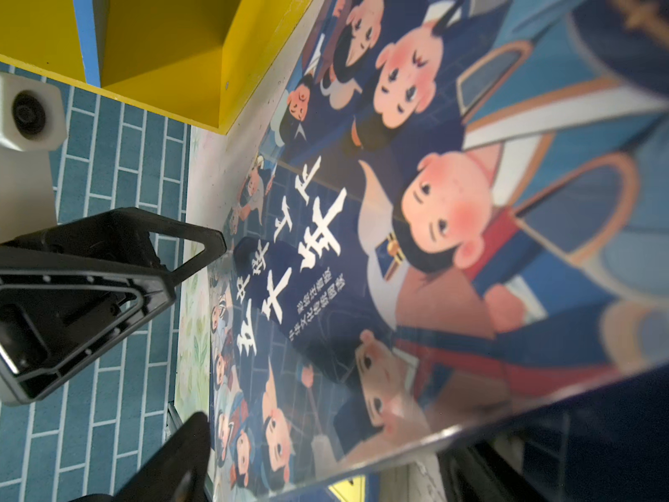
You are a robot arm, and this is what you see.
1. I want to know how far the cover @ (409, 260) is from the camera. [m] No need to be exact.
Roughly 0.07m.
2. What's the camera depth reading for pixel (402, 59) in m? No need to be exact.
I'd say 0.09m.
3. Who's farther from the camera here, pixel (526, 72) or pixel (389, 93)?
Pixel (389, 93) is the farther one.
